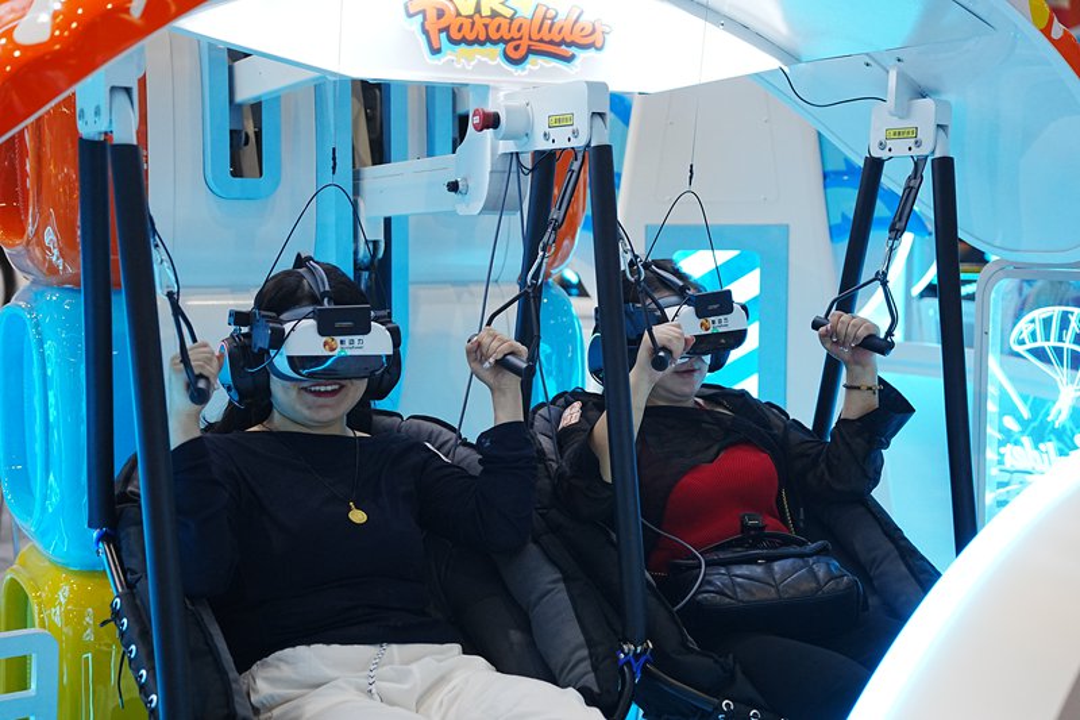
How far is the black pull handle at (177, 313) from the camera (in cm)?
204.9
